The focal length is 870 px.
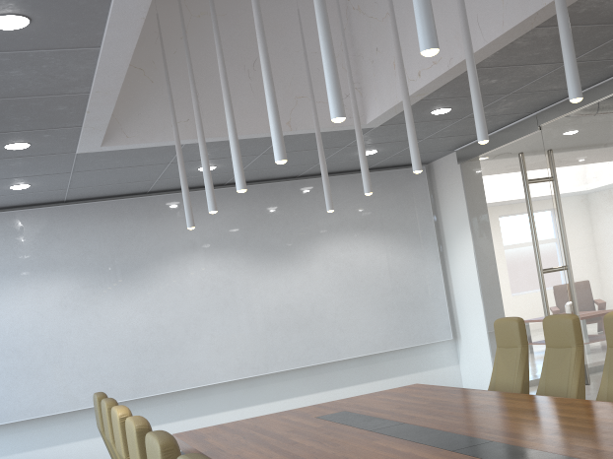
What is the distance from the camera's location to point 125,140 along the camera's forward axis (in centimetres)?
814

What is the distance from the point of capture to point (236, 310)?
1128 cm

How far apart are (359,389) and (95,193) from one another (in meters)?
4.32

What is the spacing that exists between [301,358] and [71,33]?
7.09m

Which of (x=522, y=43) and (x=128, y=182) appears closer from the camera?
(x=522, y=43)

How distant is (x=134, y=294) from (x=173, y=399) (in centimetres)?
144

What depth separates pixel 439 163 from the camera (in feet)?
40.1

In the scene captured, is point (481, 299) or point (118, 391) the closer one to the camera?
point (118, 391)

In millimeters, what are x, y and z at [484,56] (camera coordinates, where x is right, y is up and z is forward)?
(1392, 1350, 6856)

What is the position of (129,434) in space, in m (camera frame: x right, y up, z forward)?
(-0.84, -0.98, 4.16)

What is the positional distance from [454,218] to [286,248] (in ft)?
7.79

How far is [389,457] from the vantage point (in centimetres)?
474

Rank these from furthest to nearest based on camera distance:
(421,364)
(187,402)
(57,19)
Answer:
(421,364) → (187,402) → (57,19)

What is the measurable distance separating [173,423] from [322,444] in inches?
233

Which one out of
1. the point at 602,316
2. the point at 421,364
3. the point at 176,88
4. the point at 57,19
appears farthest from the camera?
the point at 421,364

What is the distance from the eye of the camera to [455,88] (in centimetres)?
788

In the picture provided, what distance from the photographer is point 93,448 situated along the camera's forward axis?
10.8 metres

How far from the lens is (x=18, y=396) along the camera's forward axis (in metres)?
10.4

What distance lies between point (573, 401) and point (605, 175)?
3.79m

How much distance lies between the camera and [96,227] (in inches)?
429

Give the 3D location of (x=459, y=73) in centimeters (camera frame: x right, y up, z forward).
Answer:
(127, 129, 729)

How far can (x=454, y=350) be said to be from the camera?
12.3 m

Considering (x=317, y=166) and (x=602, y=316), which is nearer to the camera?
(x=602, y=316)
